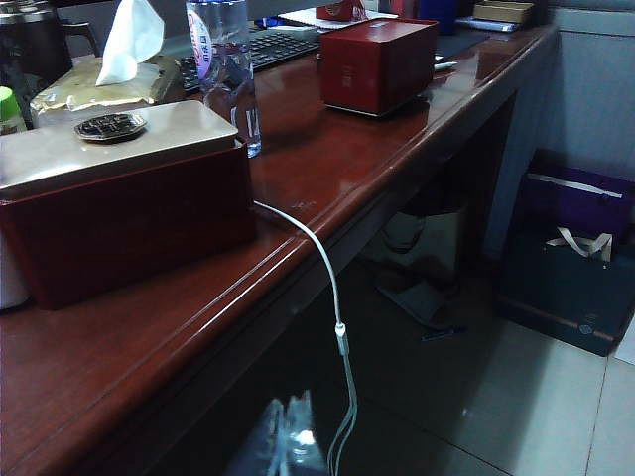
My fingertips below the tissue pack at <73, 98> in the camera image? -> yes
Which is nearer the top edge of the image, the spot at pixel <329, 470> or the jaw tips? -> the jaw tips
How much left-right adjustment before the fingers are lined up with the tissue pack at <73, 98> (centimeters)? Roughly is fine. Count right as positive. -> -21
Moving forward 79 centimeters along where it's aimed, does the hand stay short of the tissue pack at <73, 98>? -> no
